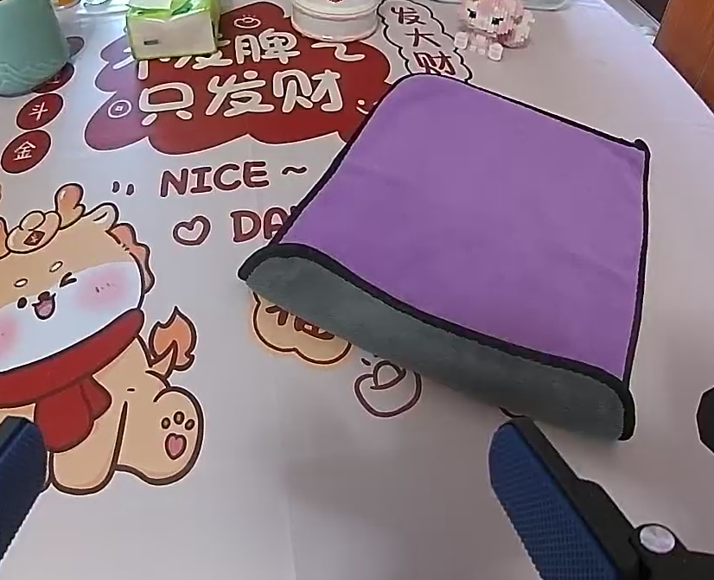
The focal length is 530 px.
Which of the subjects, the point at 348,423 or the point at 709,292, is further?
the point at 709,292

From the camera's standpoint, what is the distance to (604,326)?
1.259ft

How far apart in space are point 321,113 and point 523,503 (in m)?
0.46

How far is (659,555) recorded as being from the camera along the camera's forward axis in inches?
2.72

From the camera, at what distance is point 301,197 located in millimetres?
432

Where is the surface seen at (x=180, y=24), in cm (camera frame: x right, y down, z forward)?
(-18.3, -29.1, 50.4)

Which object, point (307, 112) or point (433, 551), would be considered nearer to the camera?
point (433, 551)

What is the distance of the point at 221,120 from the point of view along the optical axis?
1.576 ft

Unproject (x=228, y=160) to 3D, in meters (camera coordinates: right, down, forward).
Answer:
(-0.111, -0.115, 0.450)

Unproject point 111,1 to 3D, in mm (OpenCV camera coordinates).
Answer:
(-338, -420, 625)

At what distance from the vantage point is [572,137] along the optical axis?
0.51m

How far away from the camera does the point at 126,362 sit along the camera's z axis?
0.34 m

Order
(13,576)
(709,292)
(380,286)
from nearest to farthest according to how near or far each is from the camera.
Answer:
(13,576) < (380,286) < (709,292)

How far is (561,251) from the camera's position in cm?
42.0

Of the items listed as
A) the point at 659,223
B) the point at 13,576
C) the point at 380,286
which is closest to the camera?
the point at 13,576

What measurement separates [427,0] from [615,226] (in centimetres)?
43.0

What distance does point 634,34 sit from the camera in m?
0.69

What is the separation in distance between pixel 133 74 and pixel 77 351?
1.132 feet

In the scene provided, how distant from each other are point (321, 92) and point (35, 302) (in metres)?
0.34

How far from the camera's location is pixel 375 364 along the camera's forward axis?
0.35 m

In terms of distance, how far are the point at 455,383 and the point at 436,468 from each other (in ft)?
0.19

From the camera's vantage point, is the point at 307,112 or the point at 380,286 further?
the point at 307,112

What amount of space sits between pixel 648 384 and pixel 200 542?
335mm
